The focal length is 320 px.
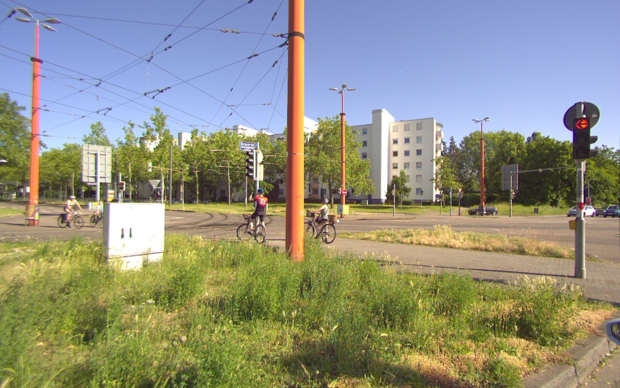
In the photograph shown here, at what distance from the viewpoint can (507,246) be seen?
10103 mm

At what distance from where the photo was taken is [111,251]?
6481 millimetres

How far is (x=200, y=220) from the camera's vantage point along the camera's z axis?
24345 millimetres

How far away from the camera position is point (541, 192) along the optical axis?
192 ft

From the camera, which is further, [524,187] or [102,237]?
[524,187]

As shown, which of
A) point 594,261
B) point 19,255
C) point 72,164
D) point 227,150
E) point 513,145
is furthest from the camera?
point 513,145

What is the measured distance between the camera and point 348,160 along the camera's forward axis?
5506cm

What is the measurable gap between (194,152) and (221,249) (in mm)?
55008

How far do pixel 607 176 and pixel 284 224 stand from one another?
76709mm

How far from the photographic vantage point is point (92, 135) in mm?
54458

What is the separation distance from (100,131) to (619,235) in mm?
67544

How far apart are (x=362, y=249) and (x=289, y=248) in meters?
3.08

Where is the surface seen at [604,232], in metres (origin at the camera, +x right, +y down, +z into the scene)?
(13.58, 1.63, 14.79)

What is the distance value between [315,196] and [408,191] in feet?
70.5

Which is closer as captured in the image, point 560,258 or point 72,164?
point 560,258

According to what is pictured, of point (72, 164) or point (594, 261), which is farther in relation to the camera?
point (72, 164)

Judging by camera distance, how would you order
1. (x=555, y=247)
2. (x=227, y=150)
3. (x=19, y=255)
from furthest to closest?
(x=227, y=150)
(x=555, y=247)
(x=19, y=255)

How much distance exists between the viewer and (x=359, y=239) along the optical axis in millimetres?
12413

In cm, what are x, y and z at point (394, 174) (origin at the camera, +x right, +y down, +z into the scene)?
(1595, -413, 6188)

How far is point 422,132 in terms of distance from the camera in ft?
230

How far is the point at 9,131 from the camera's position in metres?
56.5

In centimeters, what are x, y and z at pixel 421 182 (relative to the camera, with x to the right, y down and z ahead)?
(2408, -298, 7027)

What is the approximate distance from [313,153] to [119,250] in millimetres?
49081
